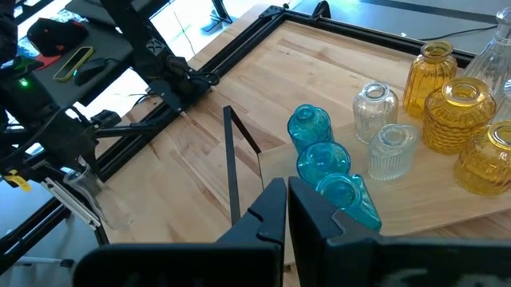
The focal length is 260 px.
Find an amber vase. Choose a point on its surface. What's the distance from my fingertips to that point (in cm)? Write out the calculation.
Where the fingertips would meet: at (285, 187), depth ~ 10.9 cm
Amber vase: at (433, 67), depth ~ 34.5 cm
Ahead = object depth - fingertip depth = 34.5 - 10.9 = 23.6 cm
Right of the fingertips ~ 22.1 cm
Down from the fingertips ~ -12.1 cm
Distance = sqrt(ahead**2 + right**2 + down**2) = sqrt(23.6**2 + 22.1**2 + (-12.1)**2) = 34.5 cm
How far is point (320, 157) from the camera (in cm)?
33.2
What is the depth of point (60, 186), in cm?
57.7
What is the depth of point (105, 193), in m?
0.518
